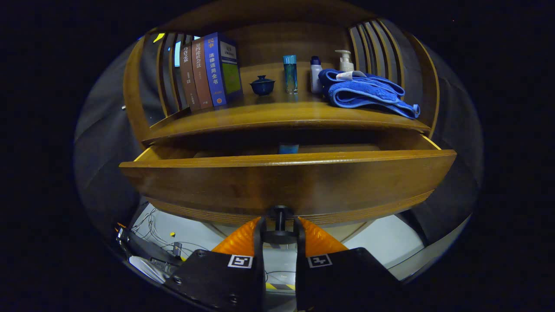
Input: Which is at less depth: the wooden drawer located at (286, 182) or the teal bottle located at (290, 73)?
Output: The wooden drawer is closer to the camera.
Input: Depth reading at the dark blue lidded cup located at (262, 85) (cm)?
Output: Somewhere near 34.5 cm.
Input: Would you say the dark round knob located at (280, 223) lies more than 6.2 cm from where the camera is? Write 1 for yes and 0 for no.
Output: 1
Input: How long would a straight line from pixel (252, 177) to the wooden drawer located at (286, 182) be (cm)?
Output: roughly 2.6 cm
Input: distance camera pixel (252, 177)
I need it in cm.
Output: Around 10.4 cm.
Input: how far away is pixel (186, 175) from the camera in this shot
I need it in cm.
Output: Approximately 10.8 cm.
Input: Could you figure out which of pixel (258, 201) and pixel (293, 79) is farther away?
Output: It's pixel (293, 79).
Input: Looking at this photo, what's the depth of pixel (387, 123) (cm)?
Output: 14.6 cm, roughly.
